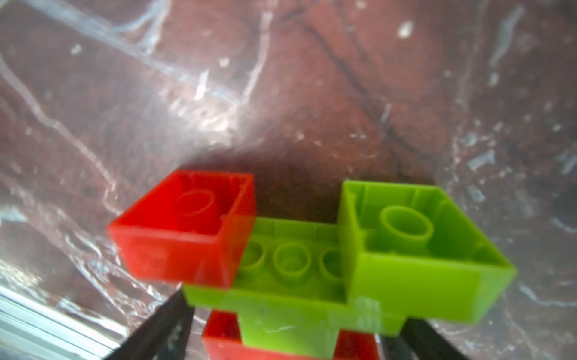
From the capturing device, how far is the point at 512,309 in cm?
9.0

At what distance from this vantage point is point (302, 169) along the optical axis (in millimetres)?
73

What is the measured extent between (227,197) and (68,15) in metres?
0.069

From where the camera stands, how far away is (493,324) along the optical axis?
0.316 feet

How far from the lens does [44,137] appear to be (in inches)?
3.24

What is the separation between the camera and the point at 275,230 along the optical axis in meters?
0.075

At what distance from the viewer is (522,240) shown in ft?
0.242

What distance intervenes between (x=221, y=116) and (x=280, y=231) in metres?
0.043

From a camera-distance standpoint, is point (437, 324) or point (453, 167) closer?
point (453, 167)

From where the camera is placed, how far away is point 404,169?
68 millimetres

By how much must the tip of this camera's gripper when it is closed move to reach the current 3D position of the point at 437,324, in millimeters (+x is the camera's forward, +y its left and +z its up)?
(7, -77, -19)

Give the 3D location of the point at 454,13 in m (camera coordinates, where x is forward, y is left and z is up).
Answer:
(0.049, -0.041, 0.037)

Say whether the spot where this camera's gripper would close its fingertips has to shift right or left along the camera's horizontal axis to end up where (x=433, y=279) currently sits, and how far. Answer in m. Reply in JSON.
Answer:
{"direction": "right", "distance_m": 0.034}

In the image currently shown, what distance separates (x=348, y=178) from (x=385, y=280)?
3.2cm

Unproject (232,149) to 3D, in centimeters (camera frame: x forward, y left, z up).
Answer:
(7.3, 1.8, 0.9)

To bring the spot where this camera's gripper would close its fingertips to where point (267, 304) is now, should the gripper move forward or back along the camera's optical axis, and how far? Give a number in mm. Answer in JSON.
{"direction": "back", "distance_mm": 37}

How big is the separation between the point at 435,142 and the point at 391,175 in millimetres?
16

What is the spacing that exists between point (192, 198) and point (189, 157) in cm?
1.7

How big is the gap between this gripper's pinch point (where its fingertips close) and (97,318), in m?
0.160

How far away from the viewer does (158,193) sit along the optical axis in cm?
6.7

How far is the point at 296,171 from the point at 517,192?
0.073 meters

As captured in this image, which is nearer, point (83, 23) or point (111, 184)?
point (83, 23)

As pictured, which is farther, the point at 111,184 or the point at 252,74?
the point at 111,184

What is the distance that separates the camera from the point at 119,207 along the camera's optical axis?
0.094m

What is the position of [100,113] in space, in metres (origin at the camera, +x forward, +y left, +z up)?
(0.074, 0.067, 0.021)
